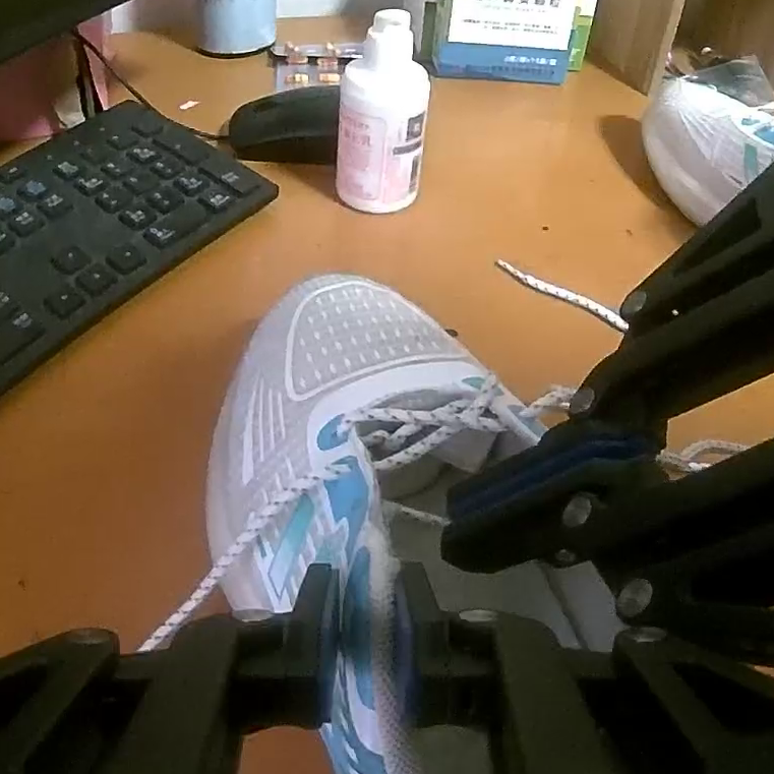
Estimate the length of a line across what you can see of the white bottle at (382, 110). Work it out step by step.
True size ≈ 4.4 cm
Opposite edges: (340, 105), (427, 116)
Apparent size = sqrt((427 - 340)^2 + (116 - 105)^2) = 88 px
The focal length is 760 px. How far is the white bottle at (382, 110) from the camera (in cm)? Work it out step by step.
Distance = focal length * true size / apparent size = 760 * 4.4 / 88 = 38.0 cm
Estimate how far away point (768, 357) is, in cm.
14.2
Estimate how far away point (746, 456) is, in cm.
11.8
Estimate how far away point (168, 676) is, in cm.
8.9
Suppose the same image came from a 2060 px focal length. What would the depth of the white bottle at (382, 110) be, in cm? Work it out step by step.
Distance = focal length * true size / apparent size = 2060 * 4.4 / 88 = 103.0 cm
